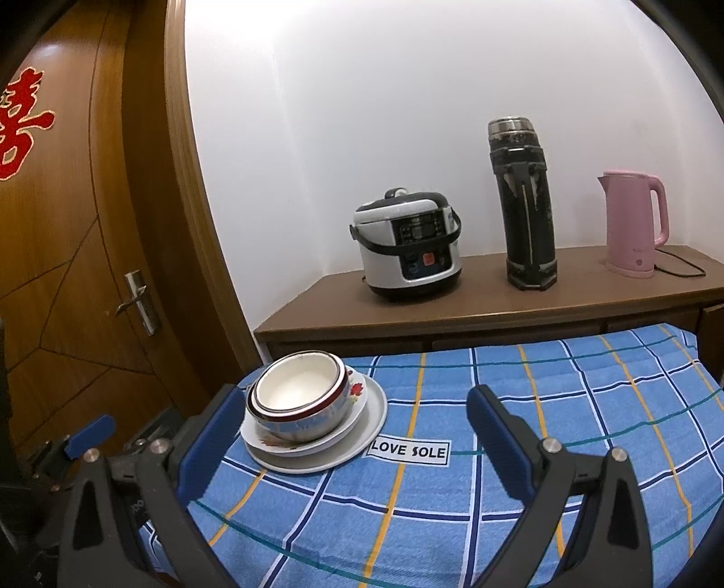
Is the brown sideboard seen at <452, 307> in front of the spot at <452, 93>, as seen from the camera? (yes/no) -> yes
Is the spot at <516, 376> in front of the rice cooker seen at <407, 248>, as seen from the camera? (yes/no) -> yes
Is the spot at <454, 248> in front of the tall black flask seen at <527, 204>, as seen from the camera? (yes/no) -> no
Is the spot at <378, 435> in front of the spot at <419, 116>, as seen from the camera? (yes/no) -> yes
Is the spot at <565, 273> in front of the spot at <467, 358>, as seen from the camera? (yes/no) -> no
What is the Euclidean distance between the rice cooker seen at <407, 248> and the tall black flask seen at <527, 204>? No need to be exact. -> Estimated: 24 centimeters.
